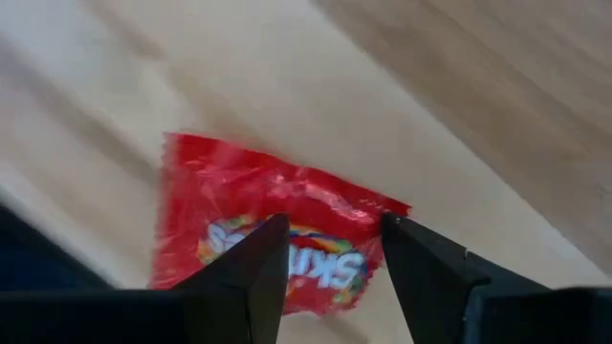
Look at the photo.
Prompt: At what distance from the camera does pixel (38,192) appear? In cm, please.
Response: It's roughly 16.9 cm from the lens.

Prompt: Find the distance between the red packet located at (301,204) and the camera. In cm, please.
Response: Roughly 11.2 cm from the viewpoint.

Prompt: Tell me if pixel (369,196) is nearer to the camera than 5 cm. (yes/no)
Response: no

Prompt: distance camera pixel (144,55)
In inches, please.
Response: Estimated at 4.4 in.

